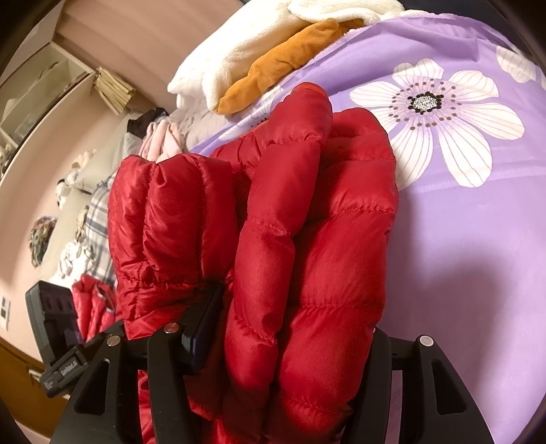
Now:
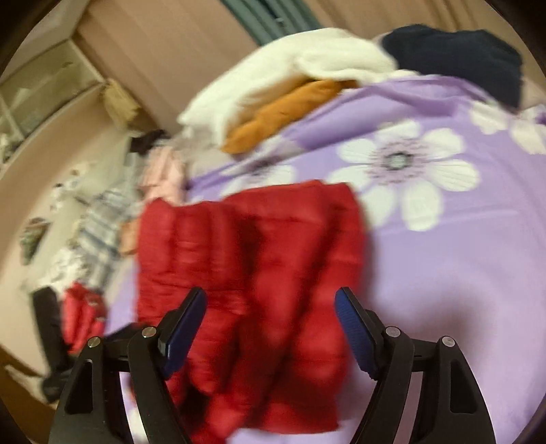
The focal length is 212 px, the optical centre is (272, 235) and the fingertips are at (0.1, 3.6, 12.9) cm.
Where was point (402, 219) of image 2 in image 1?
[445, 170]
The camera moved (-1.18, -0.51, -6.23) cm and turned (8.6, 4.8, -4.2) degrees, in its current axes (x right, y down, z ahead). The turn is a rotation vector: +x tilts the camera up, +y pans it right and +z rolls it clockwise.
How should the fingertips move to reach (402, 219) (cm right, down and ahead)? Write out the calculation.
Same point in image 1: (445, 170)
Lens distortion: too large to triangulate
Depth ≈ 20.1 cm
Right of the camera ≈ 14.3 cm
Down from the camera ≈ -1.8 cm
Offset = (right, down, depth) - fingertips = (14.3, -1.8, 20.1) - (0.1, 3.6, 12.9) = (14.2, -5.4, 7.2) cm
Between the fingers? no
